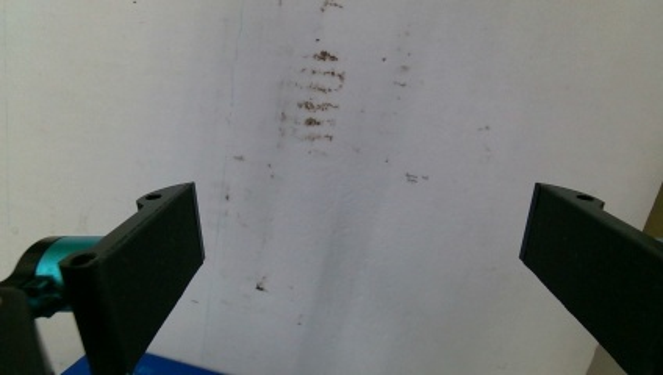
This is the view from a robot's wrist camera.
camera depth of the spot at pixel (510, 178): 0.235 metres
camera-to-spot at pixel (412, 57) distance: 0.227 metres
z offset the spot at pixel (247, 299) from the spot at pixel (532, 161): 0.040 metres
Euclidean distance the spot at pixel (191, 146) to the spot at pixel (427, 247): 0.191 metres
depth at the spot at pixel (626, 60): 0.216 metres
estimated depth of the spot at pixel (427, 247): 0.250 metres
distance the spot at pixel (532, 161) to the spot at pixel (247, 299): 0.235 metres
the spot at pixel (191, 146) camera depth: 0.253 metres
